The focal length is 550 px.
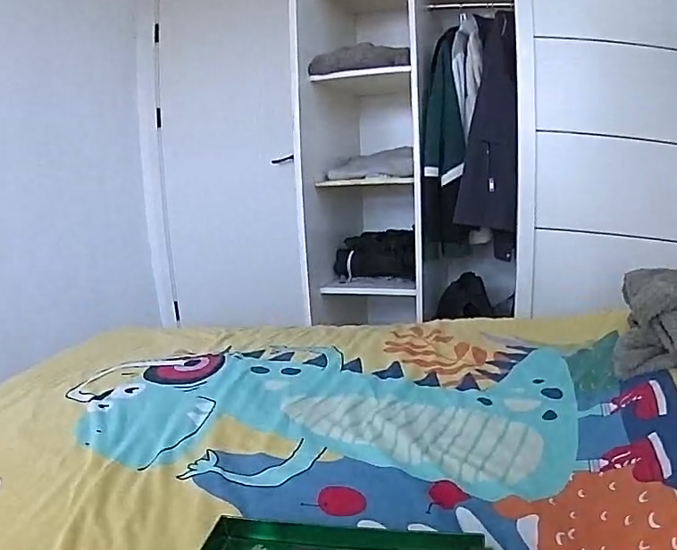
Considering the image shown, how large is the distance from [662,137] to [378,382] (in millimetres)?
1137

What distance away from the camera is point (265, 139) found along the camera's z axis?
2.48 metres

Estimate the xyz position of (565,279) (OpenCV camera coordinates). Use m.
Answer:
(0.683, -0.008, 1.573)

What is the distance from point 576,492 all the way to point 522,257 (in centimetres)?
110.7

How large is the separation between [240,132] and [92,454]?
77.50 inches

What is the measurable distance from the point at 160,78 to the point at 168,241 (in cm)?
87.2

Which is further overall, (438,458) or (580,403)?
(580,403)

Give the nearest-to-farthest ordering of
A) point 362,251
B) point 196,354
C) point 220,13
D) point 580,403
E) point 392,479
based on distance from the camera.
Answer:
1. point 392,479
2. point 580,403
3. point 196,354
4. point 362,251
5. point 220,13

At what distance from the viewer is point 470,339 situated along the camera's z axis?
1228 millimetres

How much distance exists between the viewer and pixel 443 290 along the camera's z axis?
198.1cm

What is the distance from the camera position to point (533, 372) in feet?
3.25

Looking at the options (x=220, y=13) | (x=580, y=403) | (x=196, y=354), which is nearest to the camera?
(x=580, y=403)

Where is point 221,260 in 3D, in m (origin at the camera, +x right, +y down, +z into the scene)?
(-0.575, -0.088, 2.693)

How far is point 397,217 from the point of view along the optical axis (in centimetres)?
226.2

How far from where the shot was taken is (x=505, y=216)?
1631 mm

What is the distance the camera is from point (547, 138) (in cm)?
151.9

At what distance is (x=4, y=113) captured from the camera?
76.54 inches

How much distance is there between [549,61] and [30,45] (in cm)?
207.0

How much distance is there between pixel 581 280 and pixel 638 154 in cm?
43.2

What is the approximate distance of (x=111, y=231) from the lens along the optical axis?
256.6 cm

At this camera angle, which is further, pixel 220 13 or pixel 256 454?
pixel 220 13

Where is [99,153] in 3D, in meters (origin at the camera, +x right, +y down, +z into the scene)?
(-1.157, -0.651, 2.477)

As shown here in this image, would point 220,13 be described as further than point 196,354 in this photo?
Yes
